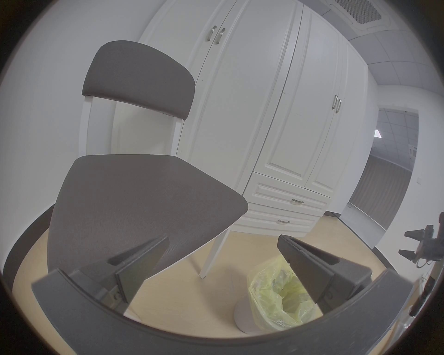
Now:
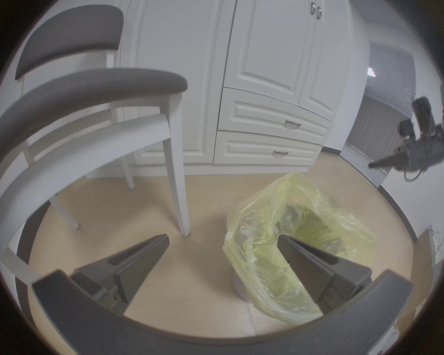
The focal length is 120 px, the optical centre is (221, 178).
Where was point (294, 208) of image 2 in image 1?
[285, 271]
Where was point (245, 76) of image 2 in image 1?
[269, 166]
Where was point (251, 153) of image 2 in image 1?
[261, 219]
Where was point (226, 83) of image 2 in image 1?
[255, 169]
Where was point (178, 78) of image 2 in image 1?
[245, 206]
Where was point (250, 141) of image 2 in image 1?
[262, 211]
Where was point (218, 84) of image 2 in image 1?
[250, 169]
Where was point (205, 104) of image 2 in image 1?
[236, 181]
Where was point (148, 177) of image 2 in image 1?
hidden
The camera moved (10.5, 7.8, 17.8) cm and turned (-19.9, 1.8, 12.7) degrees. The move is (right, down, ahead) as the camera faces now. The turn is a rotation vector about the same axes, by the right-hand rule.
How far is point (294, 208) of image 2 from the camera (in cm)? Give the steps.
In image 1: (285, 271)
Lens distortion: too large to triangulate
Depth ~ 21.7 cm
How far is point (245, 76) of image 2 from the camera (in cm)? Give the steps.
In image 1: (269, 166)
Lens distortion: too large to triangulate
Depth ~ 38.5 cm
